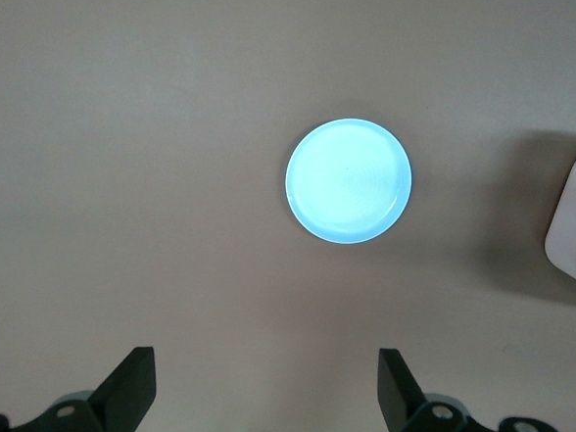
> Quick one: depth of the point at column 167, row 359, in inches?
26.0
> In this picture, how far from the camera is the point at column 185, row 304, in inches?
25.0
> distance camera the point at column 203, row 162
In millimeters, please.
584
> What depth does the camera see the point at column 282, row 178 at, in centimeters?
58.4
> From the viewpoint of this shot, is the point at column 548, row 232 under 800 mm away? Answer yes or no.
yes
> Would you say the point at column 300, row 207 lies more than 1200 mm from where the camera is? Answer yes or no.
no
